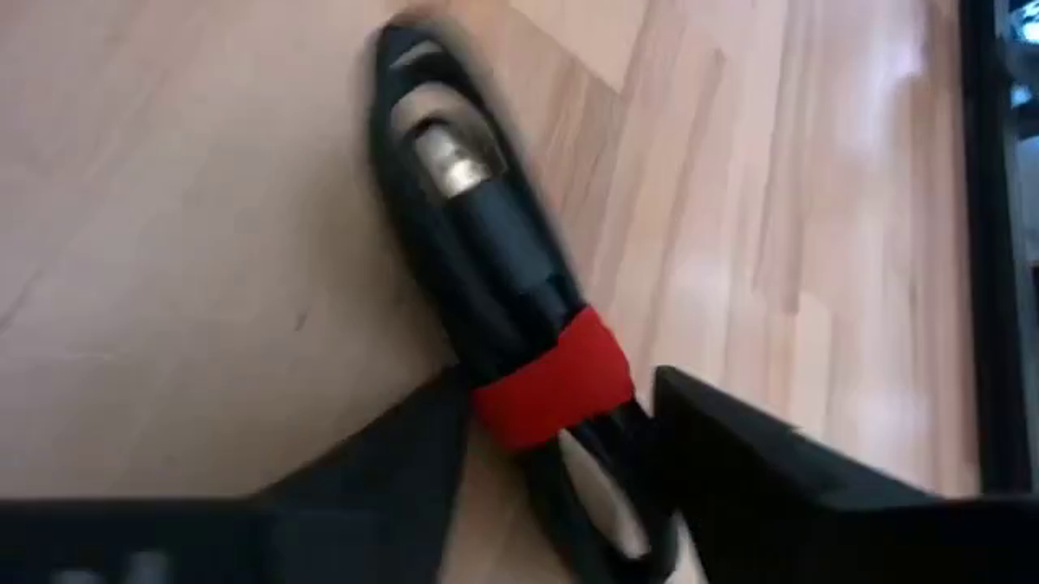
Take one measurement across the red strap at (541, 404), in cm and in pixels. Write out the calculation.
Real span: about 2.8 cm
Edges: (497, 439), (619, 344)
Span in pixels = sqrt((619 - 497)^2 + (439 - 344)^2) = 155 px
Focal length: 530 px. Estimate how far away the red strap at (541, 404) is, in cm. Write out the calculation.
Distance = focal length * real span / span in pixels = 530 * 2.8 / 155 = 9.6 cm
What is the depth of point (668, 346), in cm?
14.4
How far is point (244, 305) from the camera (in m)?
0.09
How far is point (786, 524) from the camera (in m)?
0.06
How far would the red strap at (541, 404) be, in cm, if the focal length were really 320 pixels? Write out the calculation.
Distance = focal length * real span / span in pixels = 320 * 2.8 / 155 = 5.8 cm
